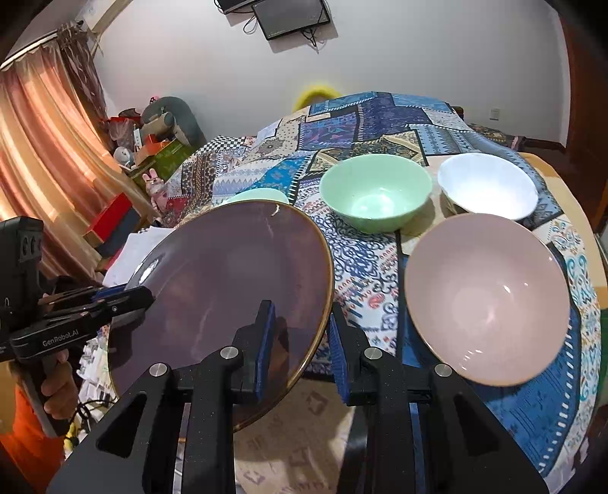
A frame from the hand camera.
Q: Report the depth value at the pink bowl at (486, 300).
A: 16.5 centimeters.
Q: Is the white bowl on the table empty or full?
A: It appears empty.
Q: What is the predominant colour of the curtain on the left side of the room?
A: The curtain is predominantly orange.
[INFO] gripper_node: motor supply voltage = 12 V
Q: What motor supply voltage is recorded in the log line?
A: 12 V
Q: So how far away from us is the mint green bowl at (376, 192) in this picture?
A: 32.3 centimeters.
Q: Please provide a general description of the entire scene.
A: The photo shows an indoor room with a table covered by a patterned cloth, on which several pieces of tableware are placed. Black gripper jaws are visible in the foreground, and a hand holds another gripper device at the left. A curtain and a pile of assorted items stand along the left side of the room, and a screen is mounted on the pale wall.
